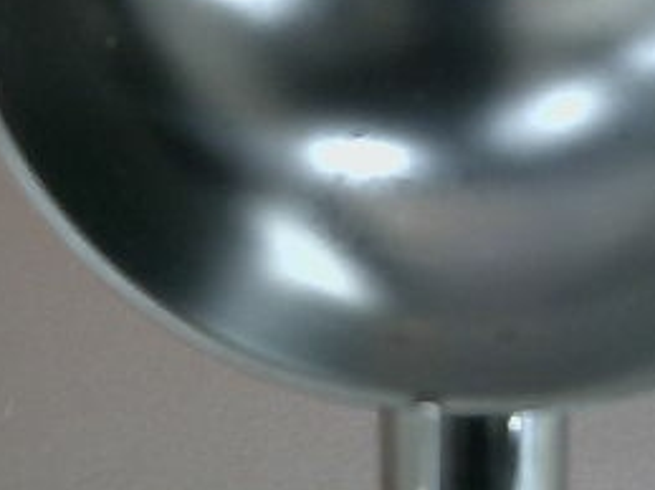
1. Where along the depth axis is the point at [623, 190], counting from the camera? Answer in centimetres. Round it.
13 centimetres.
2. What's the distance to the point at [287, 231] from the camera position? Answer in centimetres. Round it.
Estimated at 13 centimetres.
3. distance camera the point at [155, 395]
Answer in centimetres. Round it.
I'd estimate 26 centimetres.
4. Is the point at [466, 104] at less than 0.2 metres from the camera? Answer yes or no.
yes
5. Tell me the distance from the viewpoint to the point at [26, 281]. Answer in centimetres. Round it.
Depth: 24 centimetres.
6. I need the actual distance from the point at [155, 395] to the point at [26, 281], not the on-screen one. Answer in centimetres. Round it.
4 centimetres
